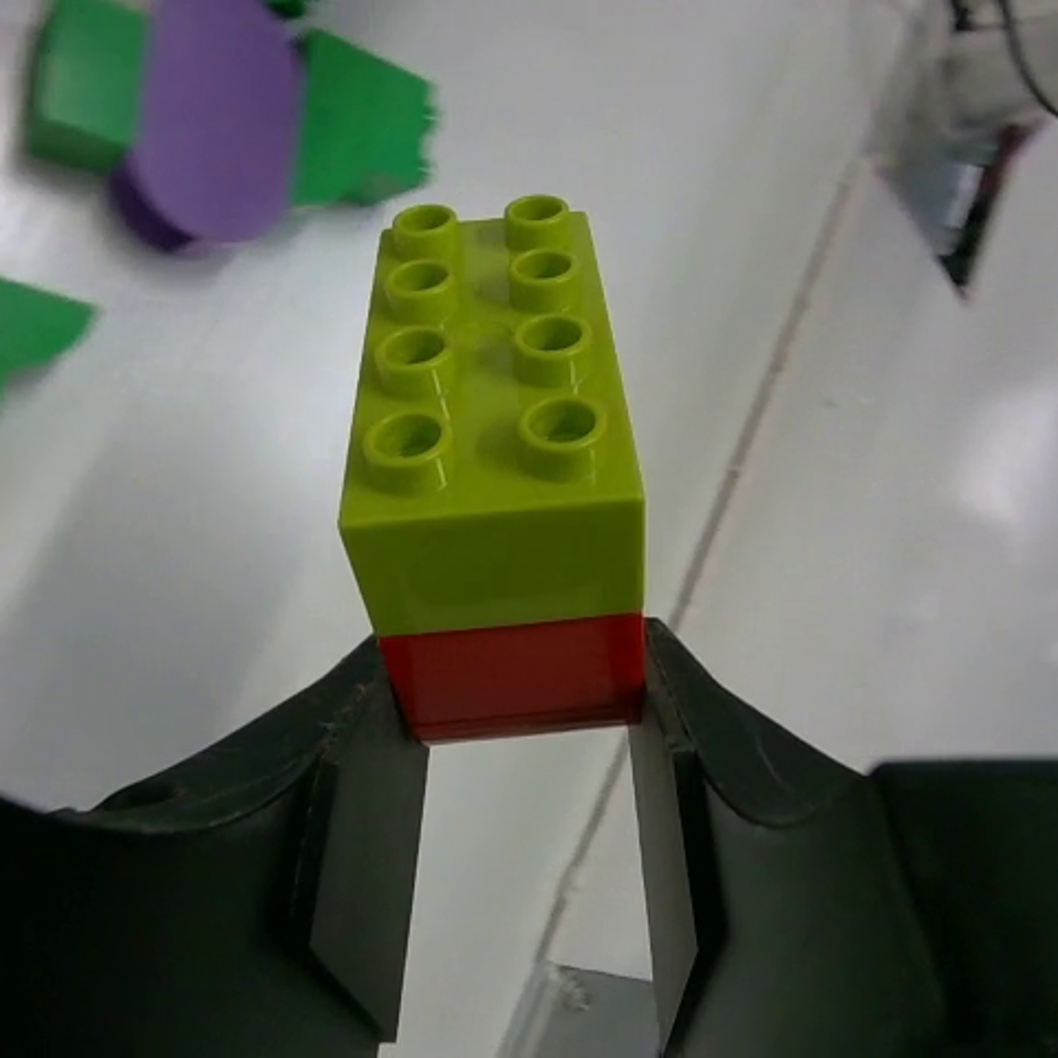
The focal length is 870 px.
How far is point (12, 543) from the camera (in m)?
0.221
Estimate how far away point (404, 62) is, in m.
0.276
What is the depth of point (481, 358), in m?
0.105
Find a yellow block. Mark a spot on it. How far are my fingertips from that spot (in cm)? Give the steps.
Where the fingertips would meet: at (531, 637), depth ~ 14.9 cm
Yellow block: at (503, 408), depth ~ 9.8 cm
Ahead = object depth - fingertip depth = 9.8 - 14.9 = -5.1 cm
Right of the fingertips ~ -0.1 cm
Down from the fingertips ~ -3.2 cm
Total distance = sqrt(ahead**2 + right**2 + down**2) = sqrt((-5.1)**2 + (-0.1)**2 + (-3.2)**2) = 6.0 cm
